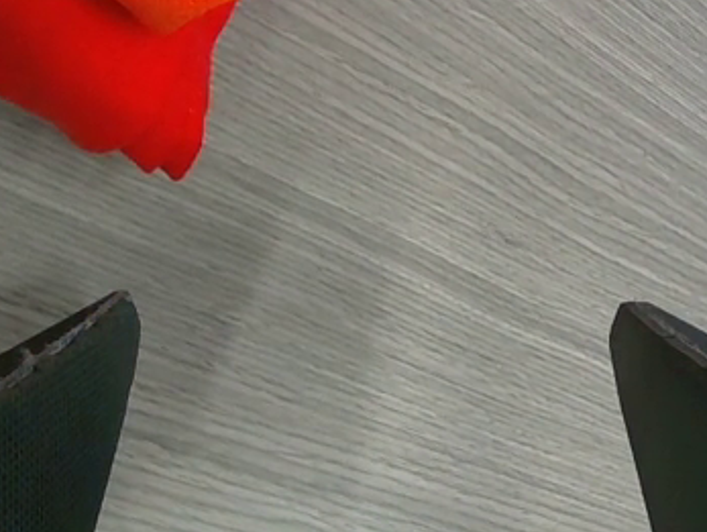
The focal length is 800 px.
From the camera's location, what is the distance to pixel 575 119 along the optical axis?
0.850 ft

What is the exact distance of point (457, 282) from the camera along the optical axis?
0.764 feet

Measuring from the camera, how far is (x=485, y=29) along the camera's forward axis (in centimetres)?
24.3

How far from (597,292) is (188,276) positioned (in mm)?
136

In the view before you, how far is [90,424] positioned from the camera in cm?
13.0

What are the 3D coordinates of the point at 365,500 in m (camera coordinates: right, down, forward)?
(0.003, 0.062, 0.215)

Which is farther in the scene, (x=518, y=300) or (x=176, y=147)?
(x=518, y=300)

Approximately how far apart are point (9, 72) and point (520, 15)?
171 mm

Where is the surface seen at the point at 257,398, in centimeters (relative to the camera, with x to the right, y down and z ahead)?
(-2.3, 3.3, 20.2)

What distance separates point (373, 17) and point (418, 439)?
4.69 inches

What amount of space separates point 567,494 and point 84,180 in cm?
16.9

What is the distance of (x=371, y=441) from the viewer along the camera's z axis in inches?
8.55

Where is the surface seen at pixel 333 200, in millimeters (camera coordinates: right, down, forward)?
(-5, -18, 215)

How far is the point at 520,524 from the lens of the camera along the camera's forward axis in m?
0.240

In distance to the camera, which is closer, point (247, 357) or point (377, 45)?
point (247, 357)

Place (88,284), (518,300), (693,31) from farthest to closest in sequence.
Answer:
(693,31), (518,300), (88,284)

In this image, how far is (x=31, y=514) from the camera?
0.110 metres

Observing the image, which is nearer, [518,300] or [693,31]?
[518,300]

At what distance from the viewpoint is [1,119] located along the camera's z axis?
0.177m

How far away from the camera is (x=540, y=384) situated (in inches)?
9.67

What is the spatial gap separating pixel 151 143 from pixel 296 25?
87 millimetres

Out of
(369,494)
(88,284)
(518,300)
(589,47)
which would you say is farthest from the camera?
(589,47)

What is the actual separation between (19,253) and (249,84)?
0.069 m
